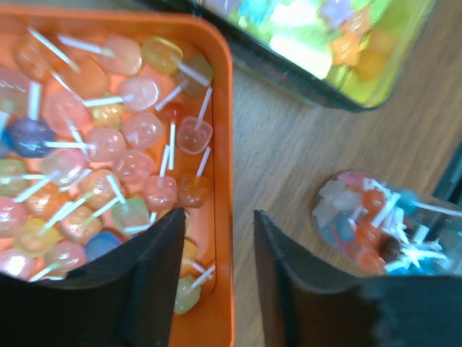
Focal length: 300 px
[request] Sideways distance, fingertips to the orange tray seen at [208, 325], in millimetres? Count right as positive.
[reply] -10
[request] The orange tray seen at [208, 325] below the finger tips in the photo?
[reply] yes
